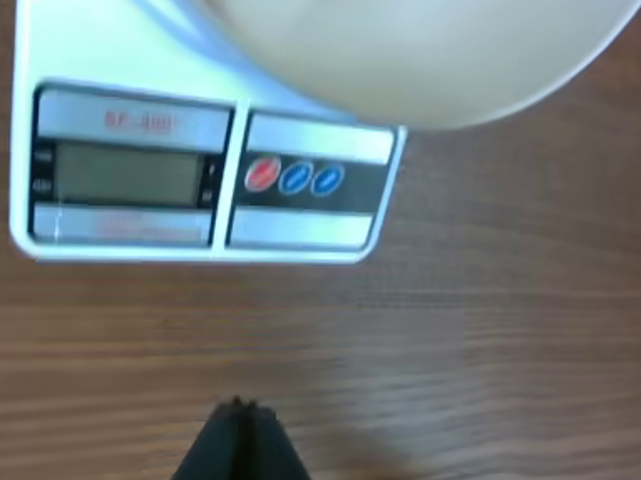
### Find the distance between the scale at (x=201, y=174) and the camera.
19.7 centimetres

### Find the distance between the surface at (x=427, y=87) and the camera.
16.0 centimetres

### Find the distance between the surface at (x=486, y=32) and the camera.
17.5 centimetres

### Find the distance between the surface at (x=610, y=455) and the camera.
42.3 centimetres

### Find the distance between the surface at (x=79, y=475) and the camera.
22.5 centimetres

### Find the distance between the surface at (x=635, y=121) and the camera.
33.4 centimetres

### Tell me the distance from the viewpoint to the surface at (x=124, y=298).
21.3 centimetres

### How far is the surface at (x=302, y=132) from where the picture was taken?
20.9 centimetres

